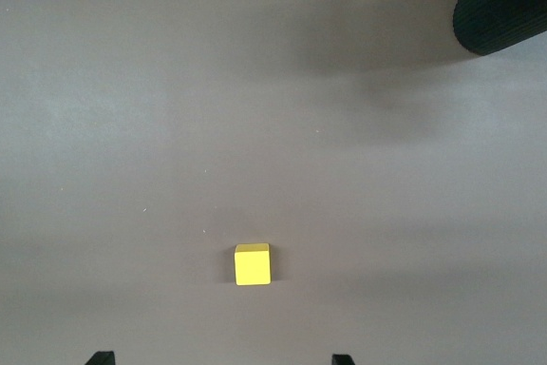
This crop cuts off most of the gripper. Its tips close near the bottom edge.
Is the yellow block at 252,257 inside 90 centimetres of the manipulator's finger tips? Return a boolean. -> True
